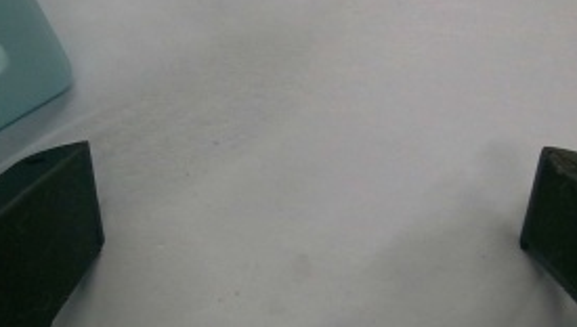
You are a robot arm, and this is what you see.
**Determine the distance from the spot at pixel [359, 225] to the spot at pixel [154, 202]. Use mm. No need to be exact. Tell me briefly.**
Roughly 46 millimetres in a straight line.

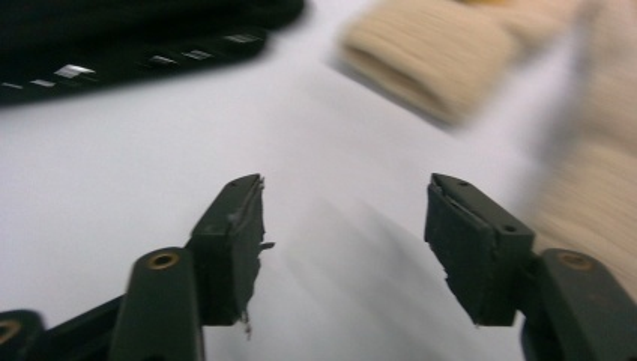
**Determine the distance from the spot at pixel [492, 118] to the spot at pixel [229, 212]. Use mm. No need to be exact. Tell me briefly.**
Roughly 132 millimetres in a straight line.

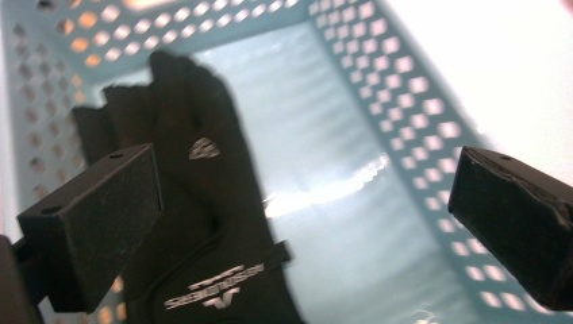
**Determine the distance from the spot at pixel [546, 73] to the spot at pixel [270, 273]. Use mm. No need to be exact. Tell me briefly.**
Roughly 286 millimetres in a straight line.

